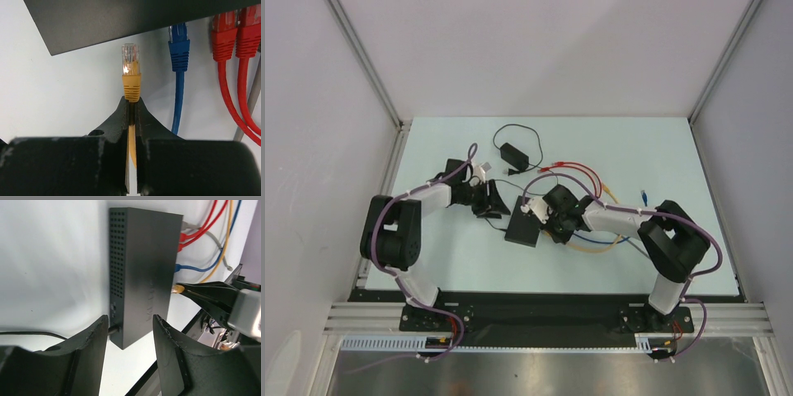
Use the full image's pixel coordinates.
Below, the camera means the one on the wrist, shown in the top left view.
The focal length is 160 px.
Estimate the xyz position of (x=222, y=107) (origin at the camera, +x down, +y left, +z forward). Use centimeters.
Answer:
(0.7, -8.1, 14.3)

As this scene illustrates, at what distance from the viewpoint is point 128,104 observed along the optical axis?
0.381 feet

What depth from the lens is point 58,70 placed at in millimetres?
135

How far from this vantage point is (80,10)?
85 mm

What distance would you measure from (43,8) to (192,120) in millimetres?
142

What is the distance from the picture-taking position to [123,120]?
8.9cm

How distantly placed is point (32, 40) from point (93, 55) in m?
0.049

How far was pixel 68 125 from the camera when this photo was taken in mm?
159

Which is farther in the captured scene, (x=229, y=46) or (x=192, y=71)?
(x=192, y=71)

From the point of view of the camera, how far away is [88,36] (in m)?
0.091

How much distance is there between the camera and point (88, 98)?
0.476 feet

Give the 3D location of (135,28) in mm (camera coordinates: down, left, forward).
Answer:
(-38, -2, 87)

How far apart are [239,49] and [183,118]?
0.235 ft

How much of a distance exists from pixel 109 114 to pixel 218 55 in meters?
0.102

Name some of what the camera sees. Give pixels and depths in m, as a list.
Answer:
- blue plug (178, 45): 0.100 m

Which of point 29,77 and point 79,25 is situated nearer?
point 79,25

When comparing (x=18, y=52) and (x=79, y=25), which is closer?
(x=79, y=25)

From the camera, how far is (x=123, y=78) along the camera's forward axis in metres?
0.109
